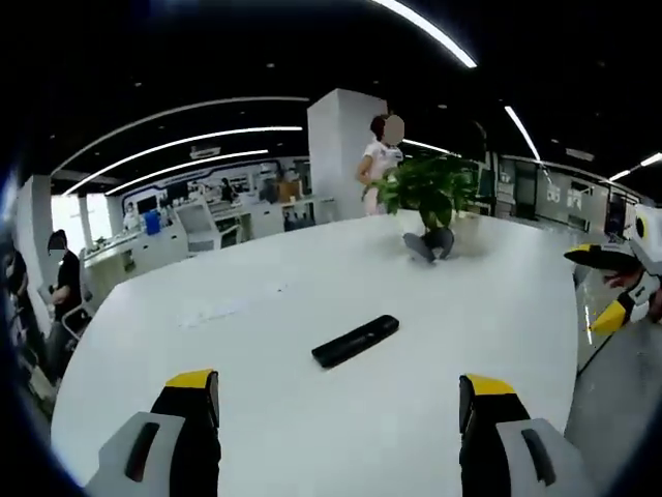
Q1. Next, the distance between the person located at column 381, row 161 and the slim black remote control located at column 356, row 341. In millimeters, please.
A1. about 1448 mm

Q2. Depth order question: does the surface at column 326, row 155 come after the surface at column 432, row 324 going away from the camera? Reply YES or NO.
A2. YES

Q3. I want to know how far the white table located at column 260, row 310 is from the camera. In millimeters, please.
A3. about 437 mm

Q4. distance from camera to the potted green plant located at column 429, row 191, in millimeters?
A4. about 614 mm

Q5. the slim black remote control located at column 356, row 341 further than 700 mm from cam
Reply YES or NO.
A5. NO

